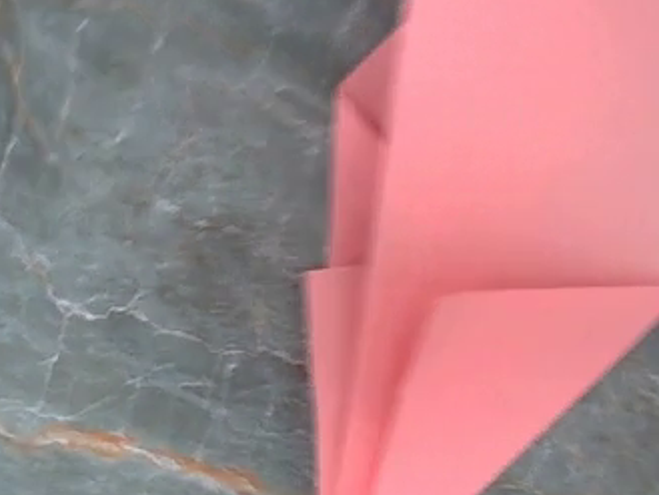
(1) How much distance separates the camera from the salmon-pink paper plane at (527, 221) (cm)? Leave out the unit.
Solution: 18.8
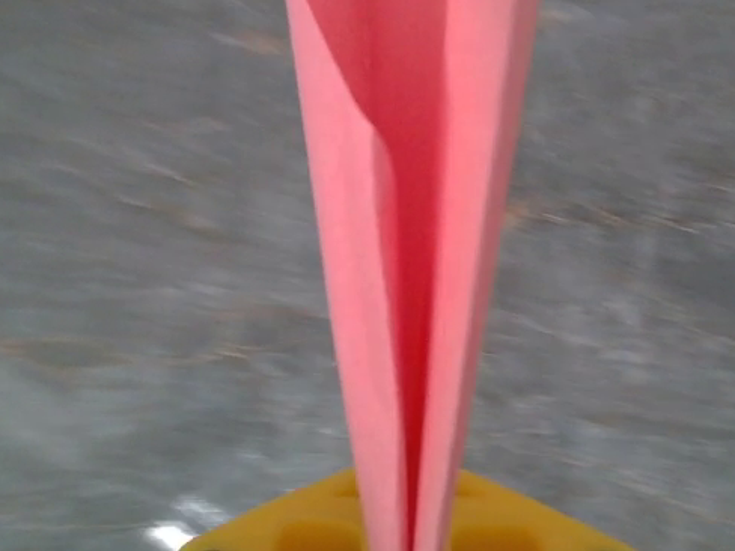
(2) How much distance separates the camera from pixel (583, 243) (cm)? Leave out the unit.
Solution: 26.0
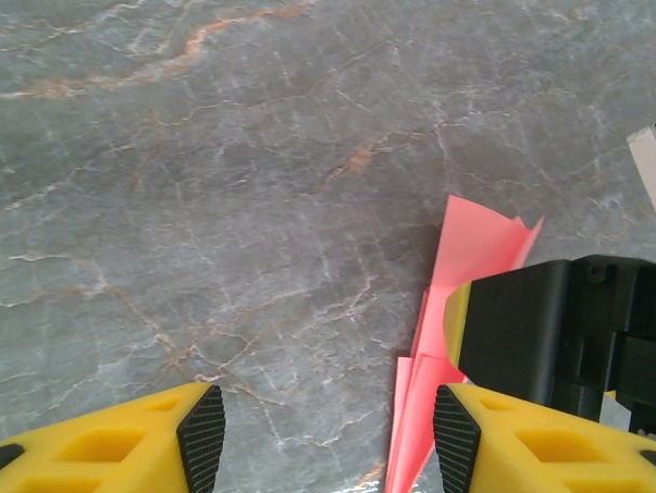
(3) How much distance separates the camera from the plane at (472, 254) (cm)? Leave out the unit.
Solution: 27.2
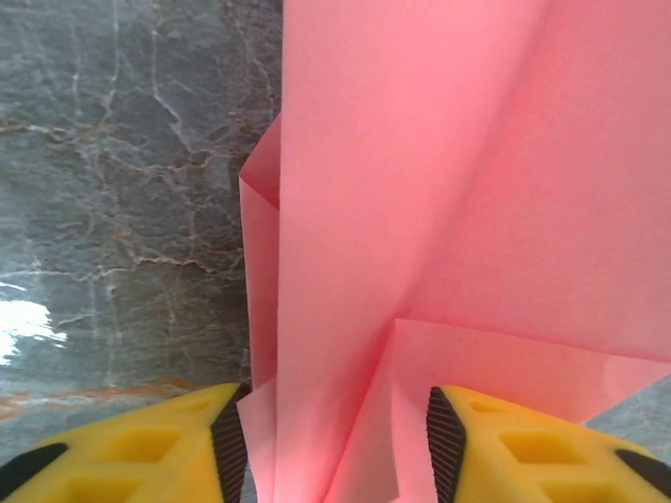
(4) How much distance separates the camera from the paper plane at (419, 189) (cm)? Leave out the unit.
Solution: 8.0
